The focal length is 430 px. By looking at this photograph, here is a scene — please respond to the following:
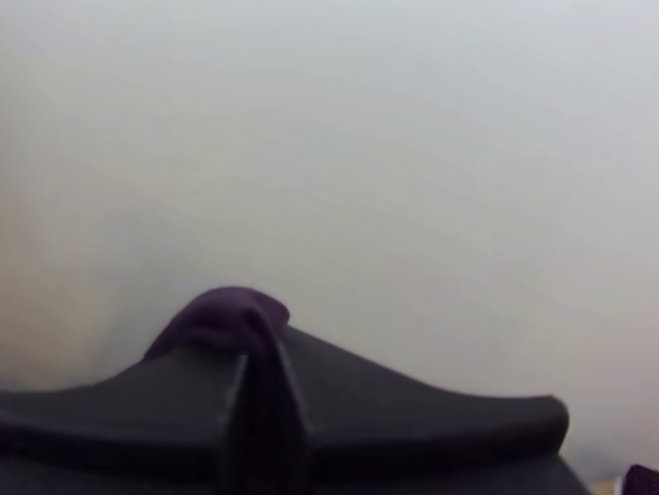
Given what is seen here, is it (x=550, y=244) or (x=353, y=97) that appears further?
(x=550, y=244)

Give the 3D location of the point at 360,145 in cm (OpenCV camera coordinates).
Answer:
(4.2, -12.9, 53.9)

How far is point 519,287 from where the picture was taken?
2.061 feet

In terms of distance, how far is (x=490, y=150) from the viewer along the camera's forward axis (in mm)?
547

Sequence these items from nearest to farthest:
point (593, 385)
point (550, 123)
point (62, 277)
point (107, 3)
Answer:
point (107, 3)
point (550, 123)
point (62, 277)
point (593, 385)

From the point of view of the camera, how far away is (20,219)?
559 millimetres

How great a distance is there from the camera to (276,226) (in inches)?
22.75

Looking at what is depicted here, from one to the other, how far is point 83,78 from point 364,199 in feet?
1.370

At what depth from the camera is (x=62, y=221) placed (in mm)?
564

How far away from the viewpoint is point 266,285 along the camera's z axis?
61.1 centimetres

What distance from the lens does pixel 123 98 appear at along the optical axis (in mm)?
500

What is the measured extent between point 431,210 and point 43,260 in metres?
0.600

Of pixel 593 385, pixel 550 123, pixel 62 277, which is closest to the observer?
pixel 550 123

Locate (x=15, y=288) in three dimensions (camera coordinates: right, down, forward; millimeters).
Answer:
(-538, 81, 607)

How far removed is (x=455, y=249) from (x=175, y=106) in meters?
0.427

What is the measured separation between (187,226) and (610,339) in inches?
30.32

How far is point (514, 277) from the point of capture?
0.621m

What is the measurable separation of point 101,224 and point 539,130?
0.640m

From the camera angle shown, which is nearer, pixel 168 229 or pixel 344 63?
pixel 344 63

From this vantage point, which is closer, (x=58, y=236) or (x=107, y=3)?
(x=107, y=3)

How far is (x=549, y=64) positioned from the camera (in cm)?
50.2

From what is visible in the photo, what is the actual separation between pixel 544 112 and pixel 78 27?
25.50 inches

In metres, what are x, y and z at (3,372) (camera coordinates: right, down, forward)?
(-0.659, 0.276, 0.682)
